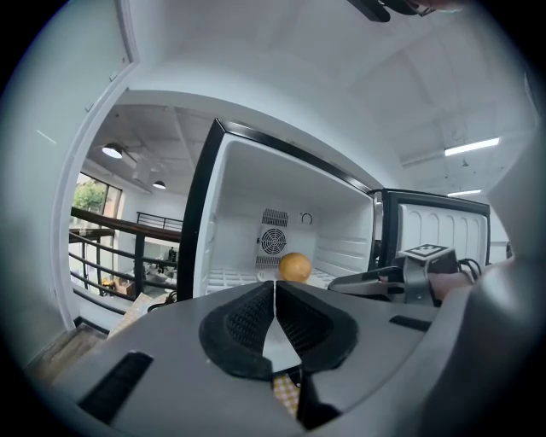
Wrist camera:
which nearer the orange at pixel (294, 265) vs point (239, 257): the orange at pixel (294, 265)
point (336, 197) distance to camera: 31.8 cm
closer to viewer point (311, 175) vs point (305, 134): point (311, 175)
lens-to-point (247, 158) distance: 19.6 cm
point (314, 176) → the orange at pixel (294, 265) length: 18.1 cm
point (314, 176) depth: 23.4 cm
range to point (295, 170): 22.2 cm
